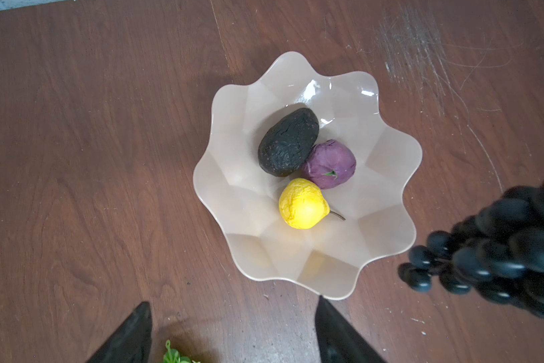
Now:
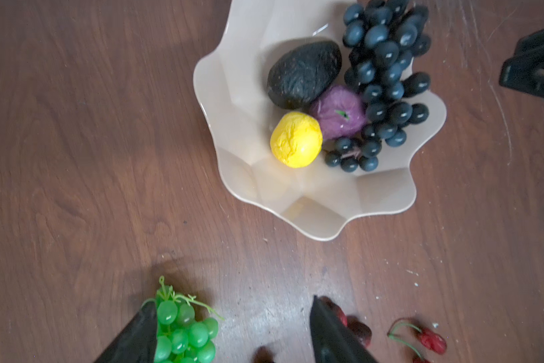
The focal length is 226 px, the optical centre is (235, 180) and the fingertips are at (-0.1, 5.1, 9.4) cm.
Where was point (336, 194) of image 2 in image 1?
[343, 242]
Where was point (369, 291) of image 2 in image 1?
[375, 343]
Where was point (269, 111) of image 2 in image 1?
[266, 181]
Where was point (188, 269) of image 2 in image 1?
[193, 330]
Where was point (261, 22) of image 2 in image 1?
[239, 112]
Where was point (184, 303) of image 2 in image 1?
out of view
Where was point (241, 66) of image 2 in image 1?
[232, 151]
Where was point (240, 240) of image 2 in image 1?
[241, 297]
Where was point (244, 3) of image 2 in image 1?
[222, 104]
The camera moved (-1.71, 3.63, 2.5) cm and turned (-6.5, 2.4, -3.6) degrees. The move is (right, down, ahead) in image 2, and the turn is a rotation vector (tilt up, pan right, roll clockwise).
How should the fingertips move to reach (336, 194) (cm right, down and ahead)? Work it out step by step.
Same point in image 1: (343, 242)
Lens distortion: small, but non-square pixels can throw off triangulation
Estimated depth ≈ 24.9 cm
Right of the camera = (x − centre x) × depth / focal length = (336 − 235) × 24.9 / 226 = 11.1 cm
Down from the camera = (y − centre y) × depth / focal length = (194 − 180) × 24.9 / 226 = 1.5 cm
Offset = (right, down, depth) − fingertips = (11.1, 1.5, 24.9) − (-0.1, 5.1, 9.4) = (11.2, -3.6, 15.5) cm
Is that point where the fingertips would close? no
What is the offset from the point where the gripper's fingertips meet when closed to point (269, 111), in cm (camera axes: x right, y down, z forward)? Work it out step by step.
Same point in image 1: (266, 181)
Lens distortion: small, but non-square pixels can throw off triangulation
Estimated depth ≈ 26.3 cm
Right of the camera ≈ 3.9 cm
Down from the camera ≈ -7.5 cm
Offset = (right, down, depth) − fingertips = (3.9, -7.5, 26.3) − (-0.1, 5.1, 9.4) = (4.0, -12.6, 16.9) cm
Is that point where the fingertips would close? no
